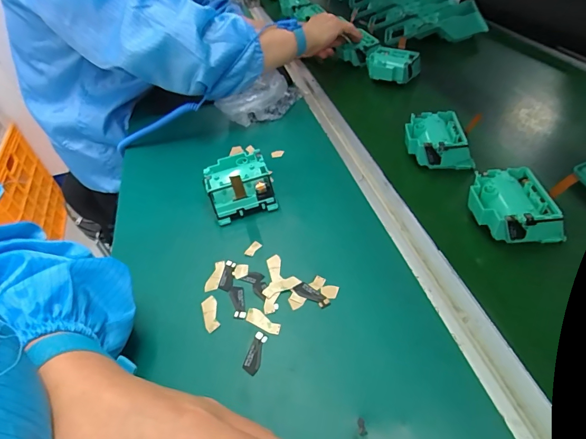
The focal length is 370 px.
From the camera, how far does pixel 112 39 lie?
0.476 m

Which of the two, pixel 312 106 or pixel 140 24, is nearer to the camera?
pixel 140 24

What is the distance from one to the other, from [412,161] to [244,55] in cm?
26.9

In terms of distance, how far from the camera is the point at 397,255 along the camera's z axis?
36.9cm

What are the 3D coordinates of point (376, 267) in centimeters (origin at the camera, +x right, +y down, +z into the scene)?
(8.3, 4.8, 36.4)

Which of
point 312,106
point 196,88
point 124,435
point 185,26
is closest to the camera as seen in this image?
point 124,435

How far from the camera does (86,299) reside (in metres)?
0.276

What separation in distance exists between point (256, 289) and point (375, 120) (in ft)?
1.395

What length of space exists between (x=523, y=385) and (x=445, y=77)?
1.715 feet

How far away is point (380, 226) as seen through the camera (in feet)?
1.313

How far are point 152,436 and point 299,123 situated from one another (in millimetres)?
471

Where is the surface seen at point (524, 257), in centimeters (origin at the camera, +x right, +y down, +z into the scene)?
(23.4, 3.8, 37.2)

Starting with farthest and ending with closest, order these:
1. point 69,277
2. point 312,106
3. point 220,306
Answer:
point 312,106 → point 220,306 → point 69,277

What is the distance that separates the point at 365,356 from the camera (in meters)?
0.306

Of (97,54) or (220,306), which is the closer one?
(220,306)

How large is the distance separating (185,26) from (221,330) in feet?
1.181

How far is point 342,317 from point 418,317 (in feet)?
0.217

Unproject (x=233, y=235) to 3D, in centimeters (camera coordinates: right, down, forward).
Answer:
(-6.8, 1.8, 42.1)

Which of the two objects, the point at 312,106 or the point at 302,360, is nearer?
the point at 302,360

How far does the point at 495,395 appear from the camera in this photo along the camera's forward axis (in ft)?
0.889

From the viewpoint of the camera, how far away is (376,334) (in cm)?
31.9

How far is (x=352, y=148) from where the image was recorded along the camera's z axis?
20.25 inches

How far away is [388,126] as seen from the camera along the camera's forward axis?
0.640 metres
